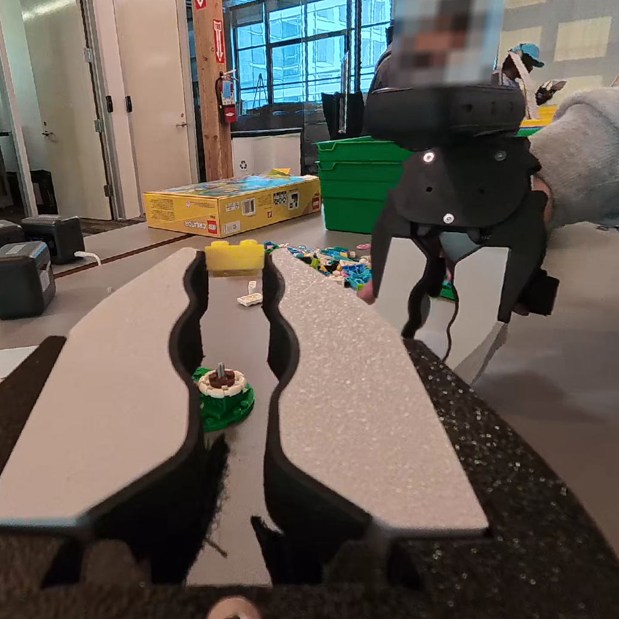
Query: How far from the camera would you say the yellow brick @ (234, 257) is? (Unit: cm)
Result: Roughly 13.0 cm from the viewpoint.
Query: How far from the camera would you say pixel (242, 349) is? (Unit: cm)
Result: Roughly 36.7 cm from the viewpoint.
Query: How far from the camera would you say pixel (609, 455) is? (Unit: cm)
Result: Roughly 26.6 cm from the viewpoint.
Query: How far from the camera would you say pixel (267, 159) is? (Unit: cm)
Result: Roughly 479.9 cm from the viewpoint.
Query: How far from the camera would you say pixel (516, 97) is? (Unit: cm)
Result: Roughly 27.7 cm from the viewpoint.
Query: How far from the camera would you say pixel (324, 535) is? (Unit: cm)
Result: Roughly 7.2 cm from the viewpoint.
